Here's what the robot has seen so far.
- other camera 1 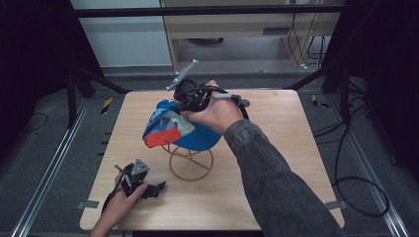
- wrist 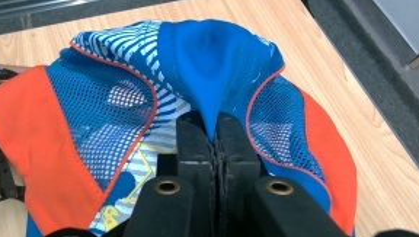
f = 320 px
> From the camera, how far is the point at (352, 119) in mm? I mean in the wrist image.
472
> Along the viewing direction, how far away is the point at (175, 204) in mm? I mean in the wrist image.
65
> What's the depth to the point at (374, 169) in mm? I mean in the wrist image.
445
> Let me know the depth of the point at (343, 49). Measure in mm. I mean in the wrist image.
1418
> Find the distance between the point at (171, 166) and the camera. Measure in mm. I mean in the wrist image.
88
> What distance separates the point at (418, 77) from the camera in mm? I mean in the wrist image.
1397
